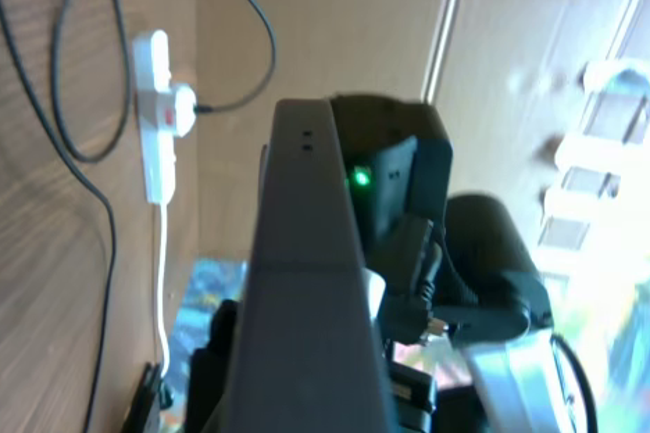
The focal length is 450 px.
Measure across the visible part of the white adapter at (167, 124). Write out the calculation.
Actual size ~ 20.2 cm
Edge pixels: (160, 30), (173, 192)
Size in pixels = sqrt((173 - 160)**2 + (192 - 30)**2) = 163 px
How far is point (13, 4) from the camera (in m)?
0.268
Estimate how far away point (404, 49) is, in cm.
81.0
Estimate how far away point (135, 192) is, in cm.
53.1
